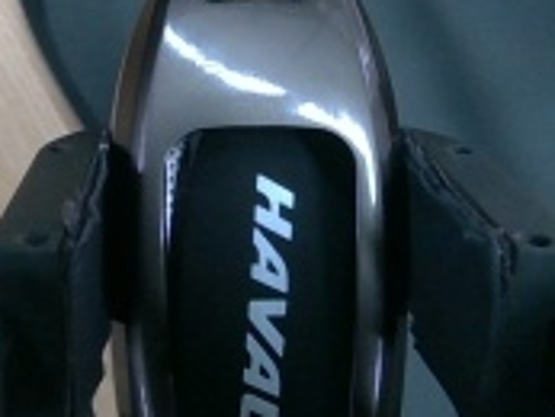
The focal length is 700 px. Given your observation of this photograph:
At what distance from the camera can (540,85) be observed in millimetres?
202

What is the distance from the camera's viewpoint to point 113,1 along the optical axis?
18.7cm

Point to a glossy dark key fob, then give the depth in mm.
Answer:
[255, 242], 89 mm

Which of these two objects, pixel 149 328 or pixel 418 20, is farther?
pixel 418 20

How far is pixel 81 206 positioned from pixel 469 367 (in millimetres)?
46

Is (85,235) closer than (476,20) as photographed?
Yes

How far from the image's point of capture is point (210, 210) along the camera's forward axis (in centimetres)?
8.9

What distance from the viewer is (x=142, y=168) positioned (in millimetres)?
88

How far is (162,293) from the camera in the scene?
0.293 ft

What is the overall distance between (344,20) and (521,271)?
40mm

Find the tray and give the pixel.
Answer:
[514,49]

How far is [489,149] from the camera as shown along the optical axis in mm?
201

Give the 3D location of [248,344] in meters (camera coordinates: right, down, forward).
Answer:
(-0.004, 0.017, 0.090)

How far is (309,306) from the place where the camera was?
0.296 ft

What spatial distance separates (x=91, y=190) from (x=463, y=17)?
146mm

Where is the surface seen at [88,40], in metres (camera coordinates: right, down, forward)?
(-0.053, -0.047, 0.187)

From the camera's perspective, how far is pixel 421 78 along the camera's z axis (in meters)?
0.198

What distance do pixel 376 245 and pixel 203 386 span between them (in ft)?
0.093
